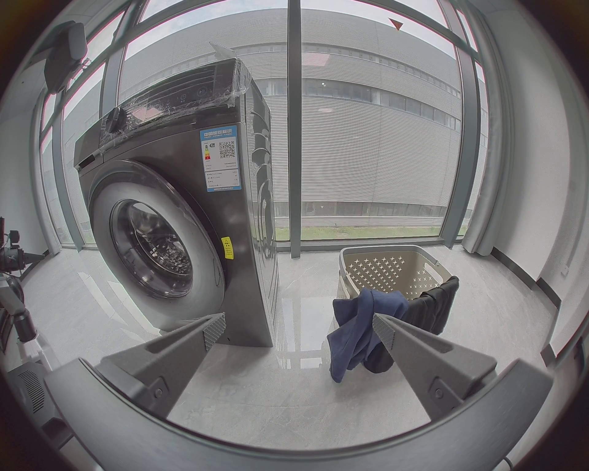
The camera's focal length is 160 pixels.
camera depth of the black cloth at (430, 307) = 347mm.
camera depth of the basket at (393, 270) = 612mm.
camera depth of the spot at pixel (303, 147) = 936mm.
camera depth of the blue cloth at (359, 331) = 339mm.
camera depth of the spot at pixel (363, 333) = 338mm.
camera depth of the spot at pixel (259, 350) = 539mm.
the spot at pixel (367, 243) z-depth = 1188mm.
